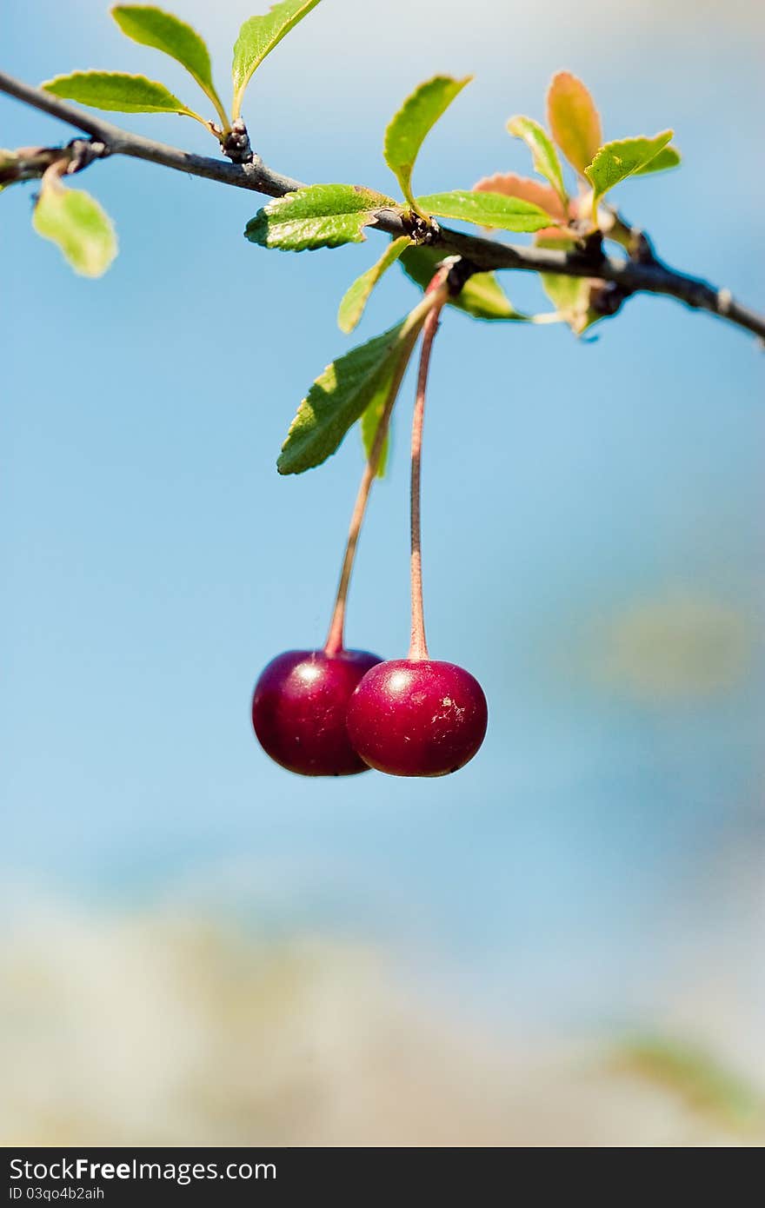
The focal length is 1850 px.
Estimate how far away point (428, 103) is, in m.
0.19
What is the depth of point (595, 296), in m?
0.26
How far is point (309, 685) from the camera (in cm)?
22.3
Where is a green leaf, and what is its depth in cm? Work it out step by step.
Location: (349, 393)
Opposite edges: (278, 470), (431, 299)
Span in pixels = sqrt((431 - 278)^2 + (470 - 299)^2) = 229 px
Real span: about 2.6 cm
Distance = focal length * real span / span in pixels = 1850 * 2.6 / 229 = 21.0 cm
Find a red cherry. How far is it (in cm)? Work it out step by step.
Location: (417, 718)
Opposite edges: (349, 720), (487, 714)
Span in pixels = sqrt((487 - 349)^2 + (720 - 714)^2) = 138 px
Real span: about 1.6 cm
Distance = focal length * real span / span in pixels = 1850 * 1.6 / 138 = 21.4 cm
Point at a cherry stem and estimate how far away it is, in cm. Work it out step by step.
Location: (415, 467)
Opposite edges: (412, 659), (445, 267)
Span in pixels = sqrt((445 - 412)^2 + (659 - 267)^2) = 393 px
Real span: about 4.5 cm
Distance = focal length * real span / span in pixels = 1850 * 4.5 / 393 = 21.2 cm
